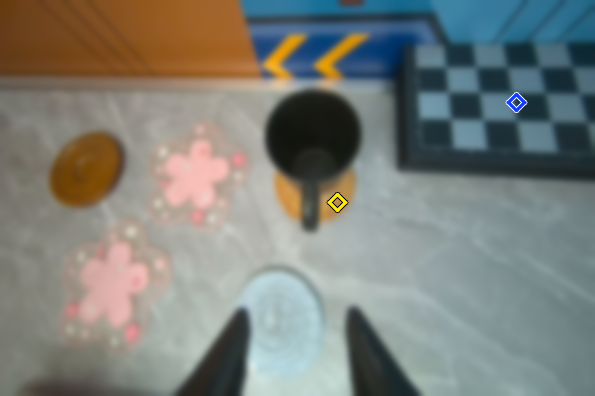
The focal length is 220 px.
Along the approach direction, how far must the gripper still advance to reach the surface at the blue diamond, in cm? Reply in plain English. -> 21.5 cm ahead.
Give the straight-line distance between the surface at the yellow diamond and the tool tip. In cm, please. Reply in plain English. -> The fingertips are 20.4 cm from the surface at the yellow diamond.
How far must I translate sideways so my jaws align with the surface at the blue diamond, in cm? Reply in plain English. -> Looks like 26.3 cm to the right.
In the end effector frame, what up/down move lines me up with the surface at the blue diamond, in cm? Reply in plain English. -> I'd say 5.7 cm up.
